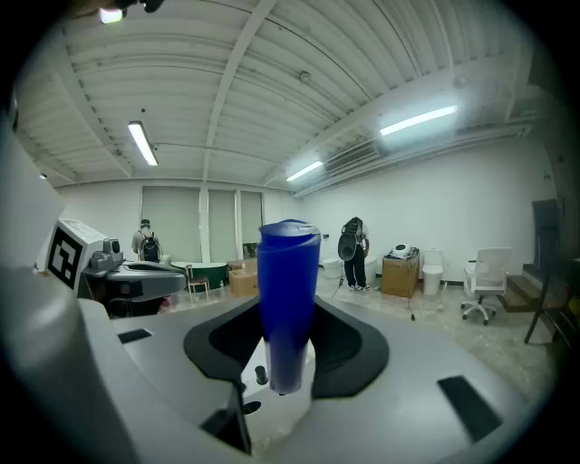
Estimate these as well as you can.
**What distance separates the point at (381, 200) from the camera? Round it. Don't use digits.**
Two hundred eighty-two centimetres

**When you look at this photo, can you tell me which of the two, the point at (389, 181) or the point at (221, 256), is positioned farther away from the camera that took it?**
The point at (221, 256)

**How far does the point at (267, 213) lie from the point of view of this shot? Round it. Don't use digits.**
Four hundred forty-four centimetres

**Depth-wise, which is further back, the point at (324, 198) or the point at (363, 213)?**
The point at (324, 198)

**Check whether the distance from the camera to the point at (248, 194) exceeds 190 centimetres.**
Yes

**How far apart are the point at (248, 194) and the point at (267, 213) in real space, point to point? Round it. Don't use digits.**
Eighty-seven centimetres

